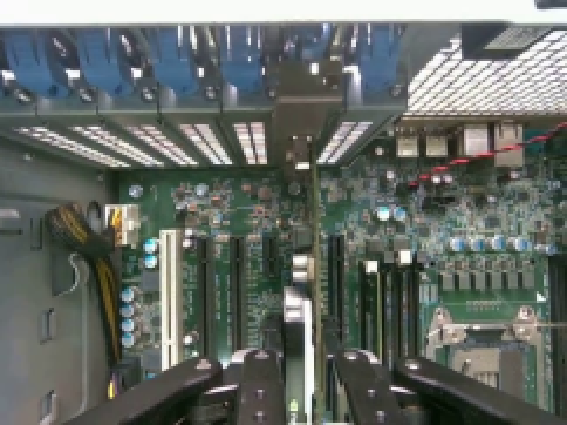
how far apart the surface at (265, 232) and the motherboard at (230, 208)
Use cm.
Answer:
The real-world distance between the surface at (265, 232) and the motherboard at (230, 208) is approximately 2.7 cm.
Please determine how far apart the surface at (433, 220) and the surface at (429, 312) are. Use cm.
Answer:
A straight line from the surface at (433, 220) to the surface at (429, 312) would be 6.0 cm long.
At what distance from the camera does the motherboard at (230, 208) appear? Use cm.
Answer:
The scene depth at the motherboard at (230, 208) is 22.1 cm.
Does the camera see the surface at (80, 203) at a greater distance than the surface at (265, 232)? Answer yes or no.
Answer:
No.
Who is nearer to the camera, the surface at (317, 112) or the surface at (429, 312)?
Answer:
Weighing the surface at (317, 112) against the surface at (429, 312) for camera distance, the nearer is the surface at (317, 112).
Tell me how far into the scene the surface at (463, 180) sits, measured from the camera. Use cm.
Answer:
The surface at (463, 180) sits 22.5 cm from the camera.
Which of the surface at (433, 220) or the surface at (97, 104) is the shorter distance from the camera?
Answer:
Between the surface at (97, 104) and the surface at (433, 220), the nearer to the camera turns out to be the surface at (97, 104).
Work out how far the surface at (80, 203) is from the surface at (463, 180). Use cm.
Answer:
In the real scene, the surface at (80, 203) and the surface at (463, 180) are separated by 23.1 cm, point to point.
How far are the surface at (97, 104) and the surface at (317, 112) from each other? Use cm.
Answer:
The vector from the surface at (97, 104) to the surface at (317, 112) has a length of 7.3 cm.
